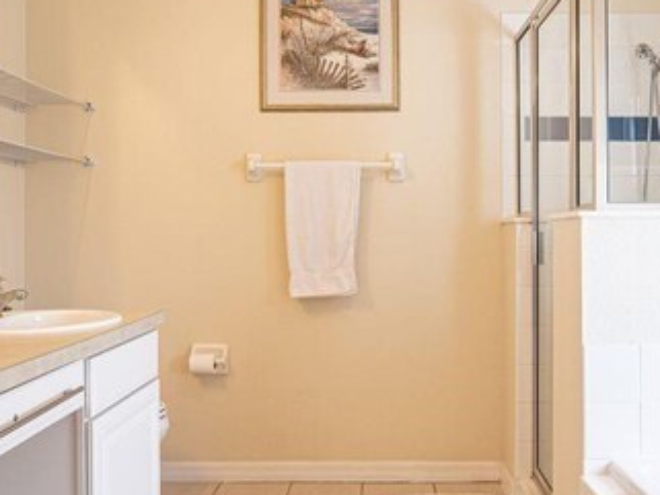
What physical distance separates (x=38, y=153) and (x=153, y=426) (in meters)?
1.19

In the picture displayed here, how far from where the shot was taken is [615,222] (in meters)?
1.68

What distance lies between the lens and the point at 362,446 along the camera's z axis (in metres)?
2.89

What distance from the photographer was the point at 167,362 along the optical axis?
9.56 feet

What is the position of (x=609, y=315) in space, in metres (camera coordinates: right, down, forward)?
(0.69, 0.17, 1.68)

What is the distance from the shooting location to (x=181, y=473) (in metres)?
2.93

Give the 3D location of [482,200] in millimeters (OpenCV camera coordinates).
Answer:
(628, -195, 2828)

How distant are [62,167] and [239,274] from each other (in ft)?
2.74

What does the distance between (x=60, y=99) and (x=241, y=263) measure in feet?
3.14

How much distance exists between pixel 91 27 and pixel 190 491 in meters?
1.91

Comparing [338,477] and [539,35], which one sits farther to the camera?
[338,477]

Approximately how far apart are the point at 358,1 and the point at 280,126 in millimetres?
603

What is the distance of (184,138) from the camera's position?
2.90 metres

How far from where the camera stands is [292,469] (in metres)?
2.90

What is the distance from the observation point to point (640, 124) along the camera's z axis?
1.77 meters

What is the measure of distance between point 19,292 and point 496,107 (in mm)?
1868

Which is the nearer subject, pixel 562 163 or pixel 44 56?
pixel 562 163

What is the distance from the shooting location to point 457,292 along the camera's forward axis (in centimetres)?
284

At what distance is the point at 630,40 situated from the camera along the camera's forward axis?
1.79m

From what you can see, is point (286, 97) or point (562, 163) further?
point (286, 97)

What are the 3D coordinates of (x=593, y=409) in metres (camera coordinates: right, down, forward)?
(0.65, 0.40, 1.68)
